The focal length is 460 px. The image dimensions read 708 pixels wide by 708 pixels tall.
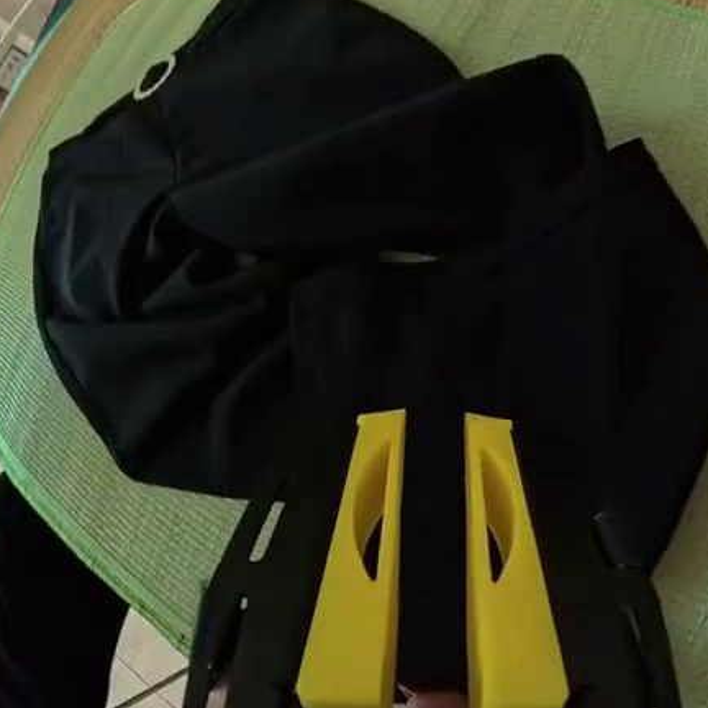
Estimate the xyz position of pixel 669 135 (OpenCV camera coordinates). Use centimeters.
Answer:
(22.0, -17.3, 27.0)

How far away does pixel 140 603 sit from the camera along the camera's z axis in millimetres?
360

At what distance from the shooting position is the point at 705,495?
0.217 metres

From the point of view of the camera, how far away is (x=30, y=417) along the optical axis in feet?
1.494

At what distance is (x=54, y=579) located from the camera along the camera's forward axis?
0.453 metres

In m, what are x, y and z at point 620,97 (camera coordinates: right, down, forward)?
(0.192, -0.209, 0.291)

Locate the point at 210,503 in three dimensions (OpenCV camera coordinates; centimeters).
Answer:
(-11.7, 11.4, 34.5)

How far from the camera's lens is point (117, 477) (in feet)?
1.266

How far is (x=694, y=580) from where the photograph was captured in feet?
0.681

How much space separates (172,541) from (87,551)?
128mm

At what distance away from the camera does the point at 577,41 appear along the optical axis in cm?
31.5

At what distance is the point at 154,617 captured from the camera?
13.83 inches

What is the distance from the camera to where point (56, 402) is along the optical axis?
43.7 cm
